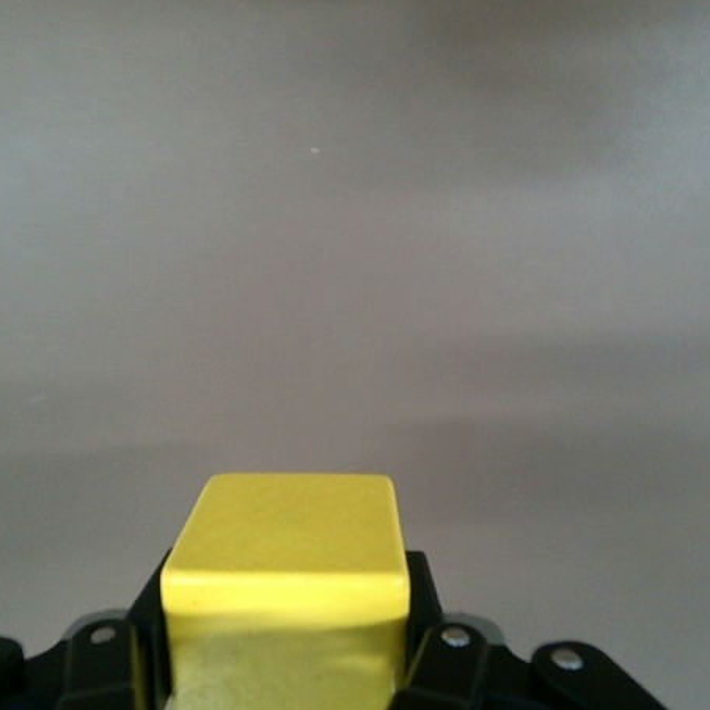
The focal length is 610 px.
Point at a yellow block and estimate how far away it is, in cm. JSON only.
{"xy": [285, 577], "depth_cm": 12.3}
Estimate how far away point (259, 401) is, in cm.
34.9
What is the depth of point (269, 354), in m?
0.344
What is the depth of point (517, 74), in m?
0.322
